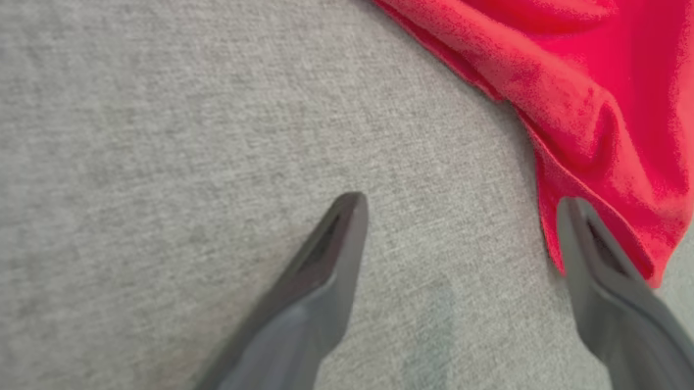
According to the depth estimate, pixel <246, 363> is 73 mm from the camera.
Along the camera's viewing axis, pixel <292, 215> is 111 mm out.
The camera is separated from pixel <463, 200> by 137 mm.
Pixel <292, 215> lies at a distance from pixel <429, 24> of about 71 mm.
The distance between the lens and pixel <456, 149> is 142 mm.
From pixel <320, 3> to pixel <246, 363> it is 97 mm.
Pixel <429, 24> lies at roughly 138 mm from the camera.
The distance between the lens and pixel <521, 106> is 147 mm.
